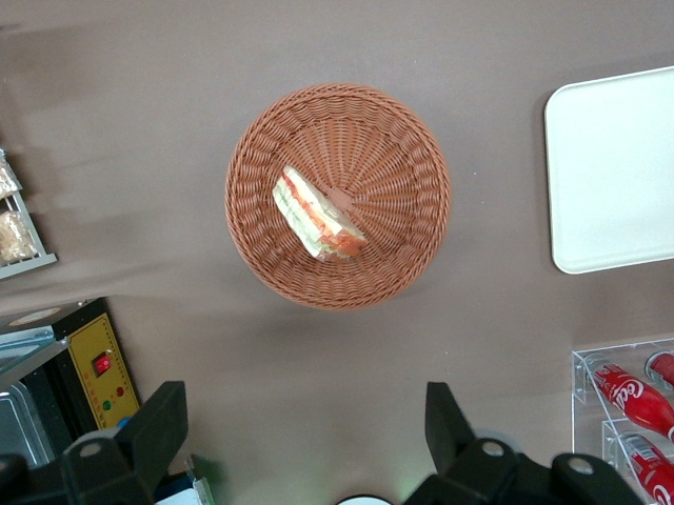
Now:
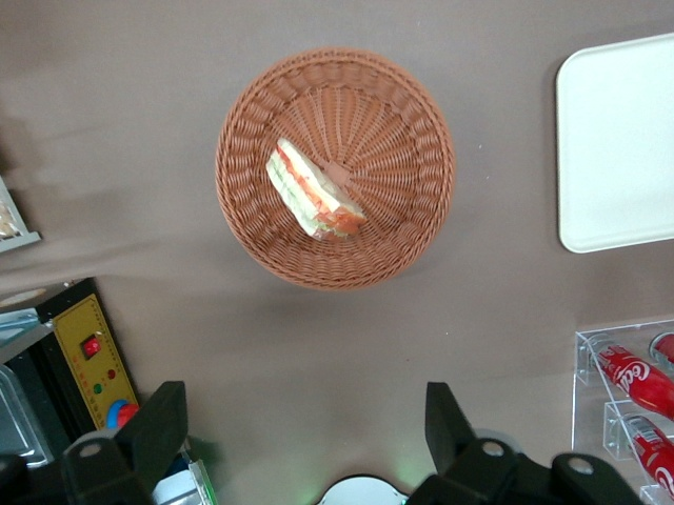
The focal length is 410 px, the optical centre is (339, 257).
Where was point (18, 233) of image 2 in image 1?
[37, 254]
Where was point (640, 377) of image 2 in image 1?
[635, 394]
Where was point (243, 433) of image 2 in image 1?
[247, 452]
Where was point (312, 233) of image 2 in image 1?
[316, 254]
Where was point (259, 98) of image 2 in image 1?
[267, 129]
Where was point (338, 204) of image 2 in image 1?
[340, 227]
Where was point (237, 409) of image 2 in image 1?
[241, 428]
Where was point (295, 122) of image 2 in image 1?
[300, 151]
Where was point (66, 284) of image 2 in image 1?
[80, 303]
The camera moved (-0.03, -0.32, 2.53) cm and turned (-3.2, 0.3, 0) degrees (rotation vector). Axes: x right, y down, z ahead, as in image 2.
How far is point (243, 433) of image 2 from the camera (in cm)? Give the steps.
Same point in image 1: (247, 452)
Lens distortion: small
Corrected for the turn = (247, 452) rotated by (3.2, -0.3, 0) degrees = (247, 425)
Parallax in y = 425 - 433 = -8 px, too small to triangulate
Estimated depth ~ 67.2 cm
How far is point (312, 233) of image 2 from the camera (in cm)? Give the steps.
Same point in image 1: (316, 254)
Lens distortion: small
Corrected for the turn = (316, 254) rotated by (3.2, -0.3, 0) degrees = (314, 231)
Parallax in x = 314 - 312 = 2 px, too small to triangulate
Estimated depth ~ 44.2 cm
